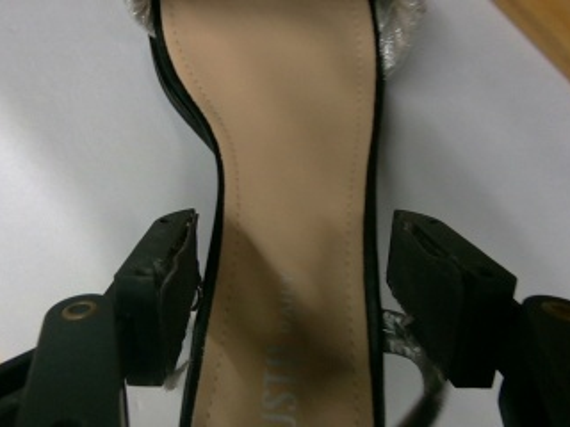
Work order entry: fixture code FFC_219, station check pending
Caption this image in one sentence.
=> A close-up wrist-camera view of a sandal with a tan insole and black edging between two black gripper fingers, on a pale surface.
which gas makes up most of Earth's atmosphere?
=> Nitrogen
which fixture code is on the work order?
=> The fixture code is FFC_219.
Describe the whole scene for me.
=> A sandal with a stitched tan insole and black trim runs down the middle of the view, with crinkled clear plastic near its upper end. Black gripper fingers sit on either side of it near the bottom. The surface underneath is pale grey-white, with a brown wood-coloured patch in the top right corner.
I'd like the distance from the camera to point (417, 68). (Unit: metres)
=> about 0.155 m
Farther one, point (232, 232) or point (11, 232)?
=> point (11, 232)
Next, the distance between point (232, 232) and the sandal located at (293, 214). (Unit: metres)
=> about 0.019 m
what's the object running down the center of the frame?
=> A sandal
